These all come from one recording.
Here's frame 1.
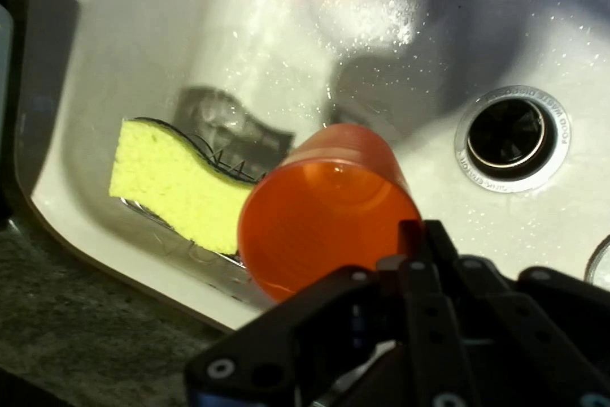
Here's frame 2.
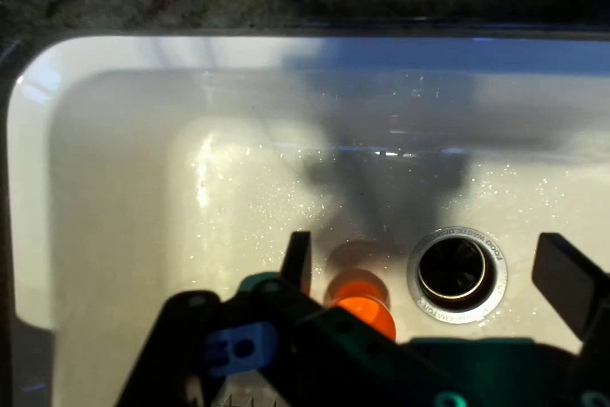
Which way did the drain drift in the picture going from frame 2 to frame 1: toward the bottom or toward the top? Toward the top
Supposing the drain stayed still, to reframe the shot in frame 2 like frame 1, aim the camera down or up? Down
